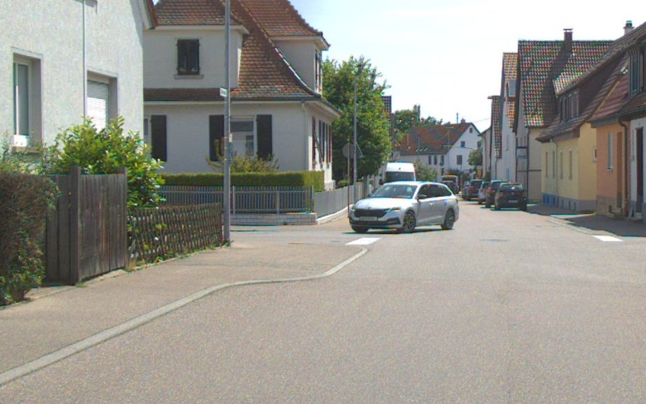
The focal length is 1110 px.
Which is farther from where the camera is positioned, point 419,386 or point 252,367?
point 252,367

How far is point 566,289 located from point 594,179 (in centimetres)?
3795

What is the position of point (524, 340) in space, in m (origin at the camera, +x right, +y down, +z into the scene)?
(1.96, 1.30, 10.76)

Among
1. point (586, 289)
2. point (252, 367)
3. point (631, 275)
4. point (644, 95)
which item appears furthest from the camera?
point (644, 95)

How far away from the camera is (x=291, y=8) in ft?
155

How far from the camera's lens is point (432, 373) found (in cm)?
891

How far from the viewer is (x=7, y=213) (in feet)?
41.7

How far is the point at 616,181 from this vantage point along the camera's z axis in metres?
42.3

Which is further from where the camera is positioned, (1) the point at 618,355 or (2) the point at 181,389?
(1) the point at 618,355

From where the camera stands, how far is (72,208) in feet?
49.3

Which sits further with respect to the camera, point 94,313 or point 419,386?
point 94,313

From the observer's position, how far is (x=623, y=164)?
40.8m

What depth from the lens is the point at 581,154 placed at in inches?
2078

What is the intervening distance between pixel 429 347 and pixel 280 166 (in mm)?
32747

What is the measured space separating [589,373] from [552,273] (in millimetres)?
9676

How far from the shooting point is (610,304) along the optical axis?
14.1 meters

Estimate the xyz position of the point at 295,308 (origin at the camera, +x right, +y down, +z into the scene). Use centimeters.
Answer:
(-33, 121, 1351)

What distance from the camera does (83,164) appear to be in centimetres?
1761

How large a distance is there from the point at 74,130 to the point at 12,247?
6032 millimetres

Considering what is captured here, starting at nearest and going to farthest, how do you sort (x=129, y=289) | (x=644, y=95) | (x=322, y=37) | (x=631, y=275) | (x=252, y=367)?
(x=252, y=367) < (x=129, y=289) < (x=631, y=275) < (x=644, y=95) < (x=322, y=37)

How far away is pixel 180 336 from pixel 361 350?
80.2 inches

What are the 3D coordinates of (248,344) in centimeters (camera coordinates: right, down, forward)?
(-69, 127, 1059)

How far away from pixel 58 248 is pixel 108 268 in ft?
4.04
